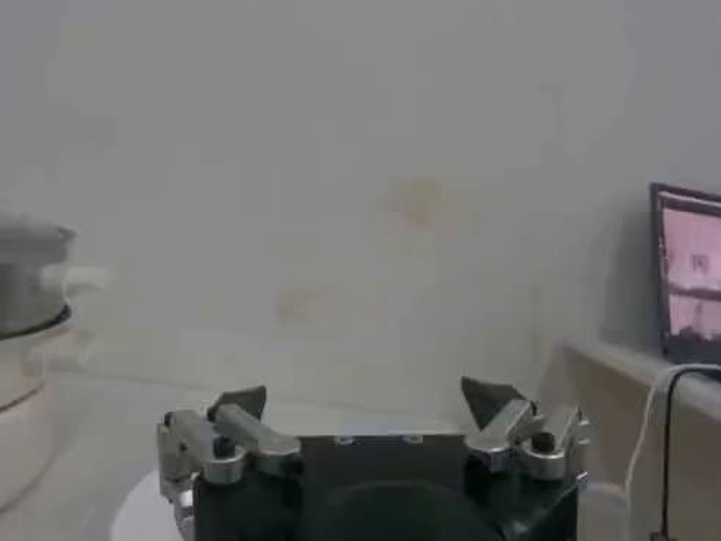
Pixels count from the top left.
How far back from the lens is the point at (714,152)? Give it in centimeters.
Approximately 77.0 cm
Is the camera more than 20 cm away from the point at (712,471)?
Yes
How far away does the point at (184,252) sit from the point where this was shot? Give it in centimeters.
Approximately 68.1 cm
What's the depth to the point at (662,288)? Give it in centimeters.
Approximately 67.8 cm
How far is the point at (608,382) beyond the point at (63,397) as seen from the camera? Give it in centimeters.
Approximately 9.6 cm
